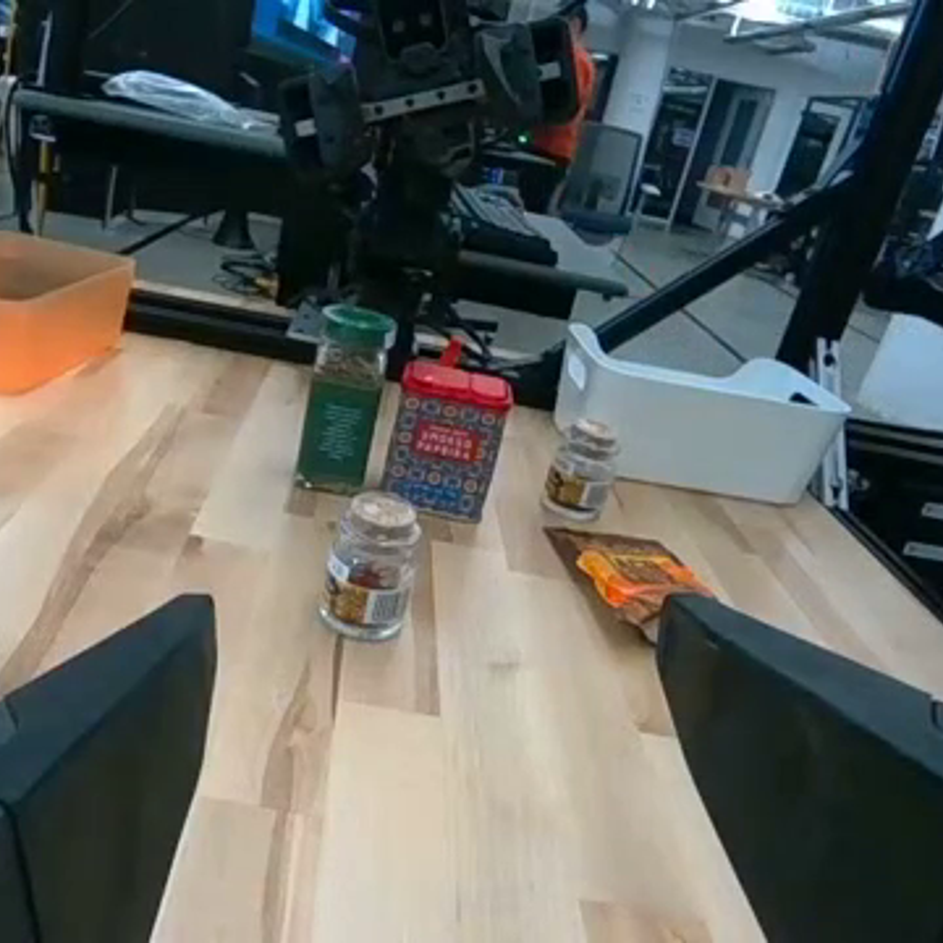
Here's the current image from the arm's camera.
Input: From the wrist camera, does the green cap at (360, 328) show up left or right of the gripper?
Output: left
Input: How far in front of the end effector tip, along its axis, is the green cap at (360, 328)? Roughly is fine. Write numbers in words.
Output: thirty-nine centimetres
